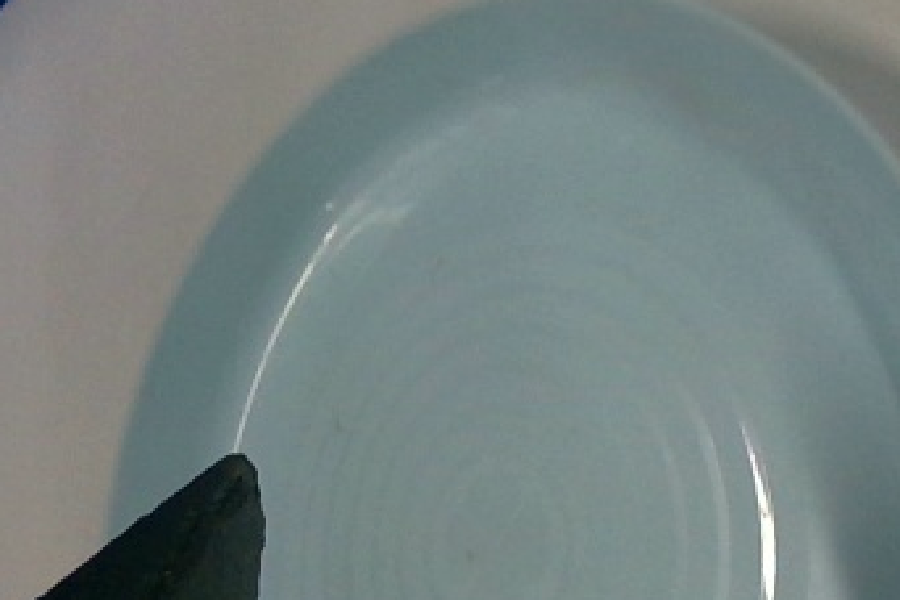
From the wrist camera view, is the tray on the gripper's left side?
yes
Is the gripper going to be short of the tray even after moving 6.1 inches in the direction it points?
no
